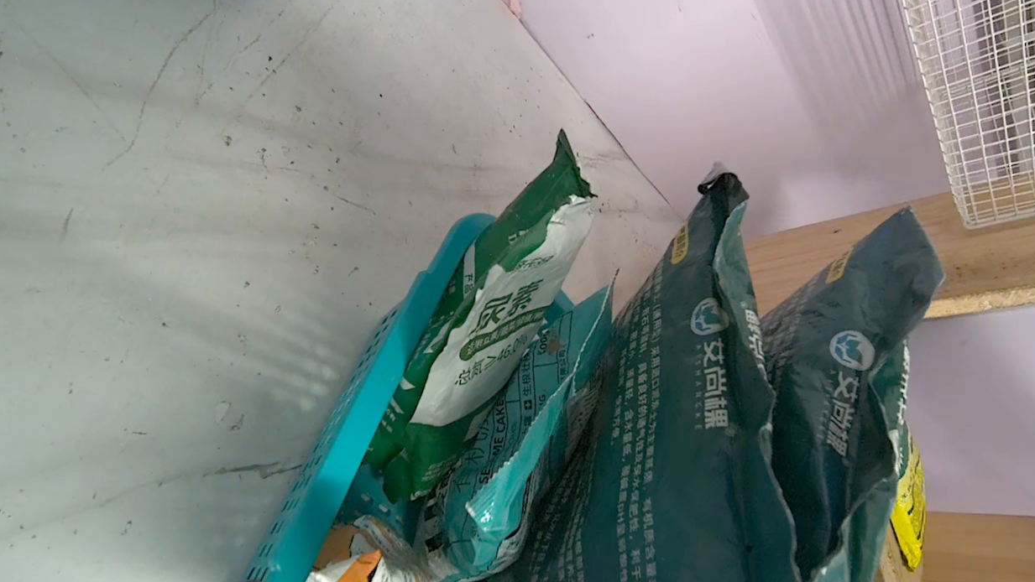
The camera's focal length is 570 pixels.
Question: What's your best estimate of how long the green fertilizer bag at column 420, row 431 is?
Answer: 8.2 in

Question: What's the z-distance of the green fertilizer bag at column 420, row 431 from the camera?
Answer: 11.1 in

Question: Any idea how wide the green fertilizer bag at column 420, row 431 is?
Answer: 2.0 in

